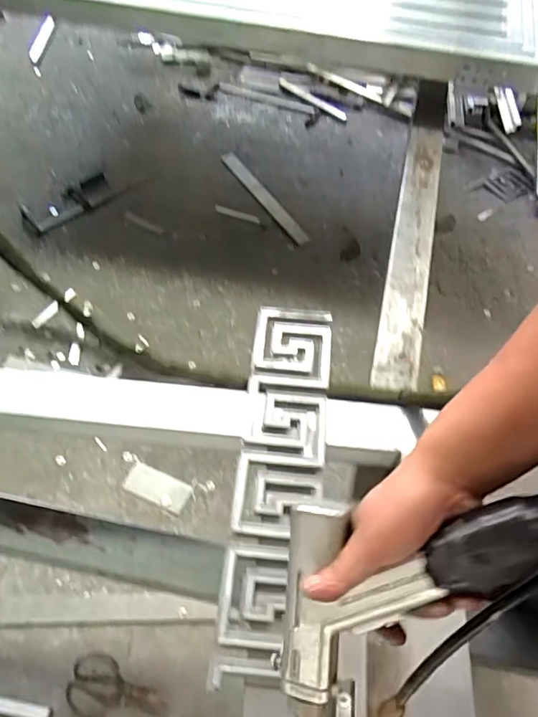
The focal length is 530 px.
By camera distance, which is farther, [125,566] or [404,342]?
[404,342]

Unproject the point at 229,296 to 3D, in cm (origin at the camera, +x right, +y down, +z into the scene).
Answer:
(-11.1, -17.7, 152.0)

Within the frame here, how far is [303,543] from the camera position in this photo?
37.7cm

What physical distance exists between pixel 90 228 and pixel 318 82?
4.049ft

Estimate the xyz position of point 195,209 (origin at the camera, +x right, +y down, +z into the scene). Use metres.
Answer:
(-0.239, -0.483, 1.730)

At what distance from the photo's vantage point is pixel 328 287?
5.361ft

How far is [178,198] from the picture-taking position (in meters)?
1.747

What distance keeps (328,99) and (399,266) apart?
4.921 ft

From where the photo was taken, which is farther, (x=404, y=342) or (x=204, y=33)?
(x=204, y=33)

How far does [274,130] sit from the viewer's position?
2.066m

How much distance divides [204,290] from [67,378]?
2.625 feet

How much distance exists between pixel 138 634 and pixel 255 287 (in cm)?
93.5

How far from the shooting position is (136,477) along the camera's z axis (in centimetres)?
126.9

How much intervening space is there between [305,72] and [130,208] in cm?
108.5

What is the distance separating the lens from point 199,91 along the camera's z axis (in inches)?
80.82

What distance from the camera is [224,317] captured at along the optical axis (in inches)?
58.48

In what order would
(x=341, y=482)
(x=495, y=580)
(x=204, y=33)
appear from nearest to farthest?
(x=495, y=580) → (x=341, y=482) → (x=204, y=33)

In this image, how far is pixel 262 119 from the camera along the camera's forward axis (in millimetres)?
2100

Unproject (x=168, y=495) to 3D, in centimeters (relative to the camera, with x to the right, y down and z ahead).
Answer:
(-24.0, 32.6, 127.1)

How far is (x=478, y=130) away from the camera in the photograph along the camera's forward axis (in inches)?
84.62

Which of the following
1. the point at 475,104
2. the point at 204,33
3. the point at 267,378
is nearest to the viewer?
the point at 267,378

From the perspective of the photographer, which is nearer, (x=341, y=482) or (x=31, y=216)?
(x=341, y=482)

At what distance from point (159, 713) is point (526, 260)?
1.646m
